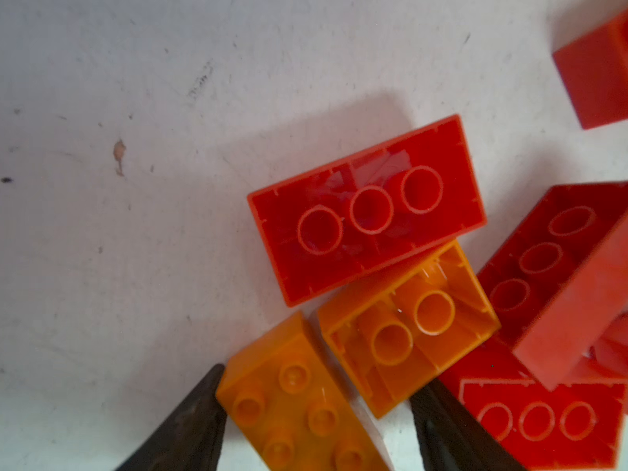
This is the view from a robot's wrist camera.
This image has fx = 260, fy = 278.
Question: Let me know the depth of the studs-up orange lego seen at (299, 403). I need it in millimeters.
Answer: about 78 millimeters

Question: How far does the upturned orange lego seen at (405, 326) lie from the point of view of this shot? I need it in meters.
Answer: about 0.081 meters

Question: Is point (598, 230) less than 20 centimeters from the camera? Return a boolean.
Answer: true

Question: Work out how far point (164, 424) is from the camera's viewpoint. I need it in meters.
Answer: about 0.070 meters

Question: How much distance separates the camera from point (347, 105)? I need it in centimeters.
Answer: about 9.3 centimeters

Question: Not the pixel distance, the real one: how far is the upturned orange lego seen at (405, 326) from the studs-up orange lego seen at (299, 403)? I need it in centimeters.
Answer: about 3.8 centimeters

